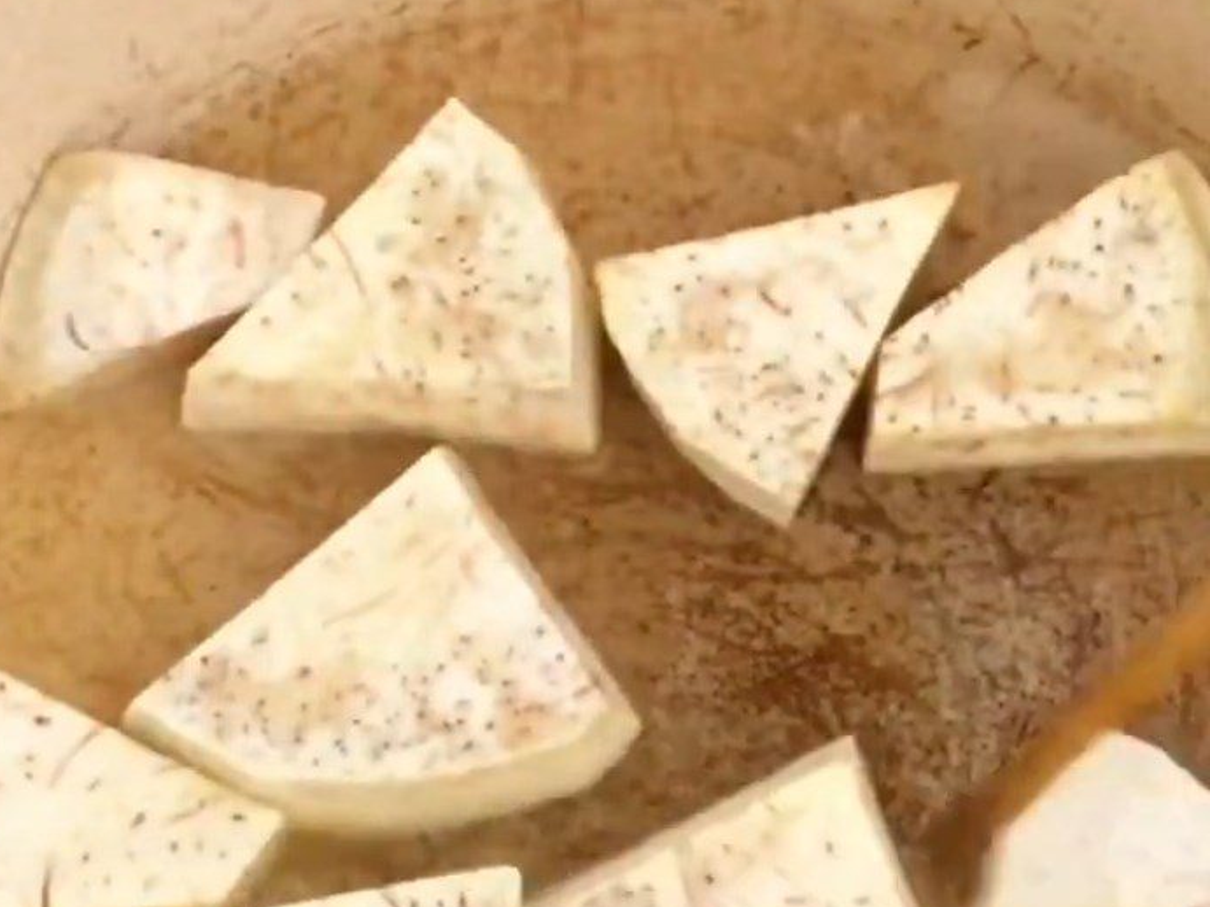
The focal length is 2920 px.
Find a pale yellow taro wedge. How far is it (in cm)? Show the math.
Location: (396, 674)
Edge pixels: (126, 713), (592, 653)
Span in pixels = √((592 - 126)² + (713 - 653)²) = 470 px
Physical span ≈ 5.8 cm
Distance from the camera = focal length · physical span / span in pixels = 2920 · 5.8 / 470 = 36.0 cm
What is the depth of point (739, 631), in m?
0.371
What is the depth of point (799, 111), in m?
0.381
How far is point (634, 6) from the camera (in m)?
0.382
